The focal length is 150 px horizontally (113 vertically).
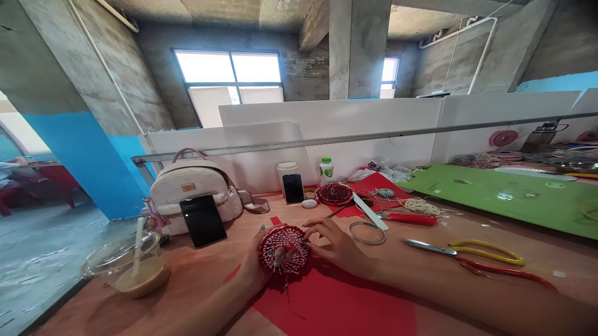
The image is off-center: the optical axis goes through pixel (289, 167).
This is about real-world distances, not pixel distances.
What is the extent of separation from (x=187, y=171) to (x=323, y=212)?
1.468ft

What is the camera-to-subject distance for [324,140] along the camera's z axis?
58.5cm

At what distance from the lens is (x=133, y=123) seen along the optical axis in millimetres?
1855

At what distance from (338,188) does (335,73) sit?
2.460m

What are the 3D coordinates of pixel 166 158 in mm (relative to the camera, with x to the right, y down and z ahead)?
(-447, -43, 538)

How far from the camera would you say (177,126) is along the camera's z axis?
341.6cm

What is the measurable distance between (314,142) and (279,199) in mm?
346

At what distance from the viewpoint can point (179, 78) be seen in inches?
105.11

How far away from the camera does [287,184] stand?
0.598m

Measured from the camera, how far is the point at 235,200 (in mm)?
510

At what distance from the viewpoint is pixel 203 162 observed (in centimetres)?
48.3

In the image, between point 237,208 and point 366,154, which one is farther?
point 366,154

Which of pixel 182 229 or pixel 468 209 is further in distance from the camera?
pixel 468 209

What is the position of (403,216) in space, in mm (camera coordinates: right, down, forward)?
(341, 197, 442)

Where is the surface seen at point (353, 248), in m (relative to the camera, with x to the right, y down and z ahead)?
(0.116, 0.197, 0.269)

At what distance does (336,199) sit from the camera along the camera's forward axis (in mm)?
536

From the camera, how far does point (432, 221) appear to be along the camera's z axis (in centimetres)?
41.7

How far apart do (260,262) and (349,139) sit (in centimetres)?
60.5

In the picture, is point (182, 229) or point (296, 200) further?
point (296, 200)

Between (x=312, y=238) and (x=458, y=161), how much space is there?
121.7 centimetres

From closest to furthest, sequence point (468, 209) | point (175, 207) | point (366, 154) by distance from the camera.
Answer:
point (175, 207) → point (468, 209) → point (366, 154)

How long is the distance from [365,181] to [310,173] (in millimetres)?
249

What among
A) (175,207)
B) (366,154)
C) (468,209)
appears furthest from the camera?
(366,154)
